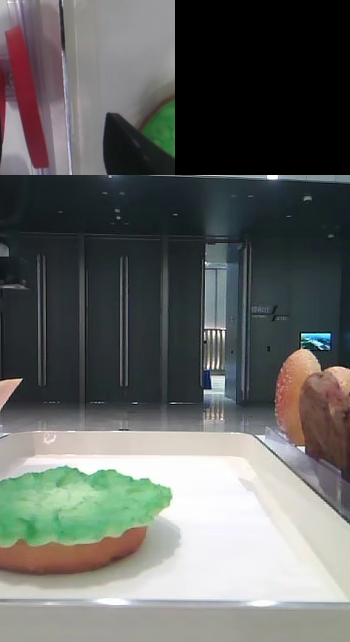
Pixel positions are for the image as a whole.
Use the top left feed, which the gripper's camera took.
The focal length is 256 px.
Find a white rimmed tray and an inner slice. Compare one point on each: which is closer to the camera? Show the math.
White rimmed tray: pixel (103, 28), depth ≈ 18.1 cm
Inner slice: pixel (27, 101), depth ≈ 11.2 cm
Compare the depths: 11.2 < 18.1
Closer: inner slice
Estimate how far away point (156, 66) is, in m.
0.191
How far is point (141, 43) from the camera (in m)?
0.184
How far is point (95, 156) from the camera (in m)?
0.226
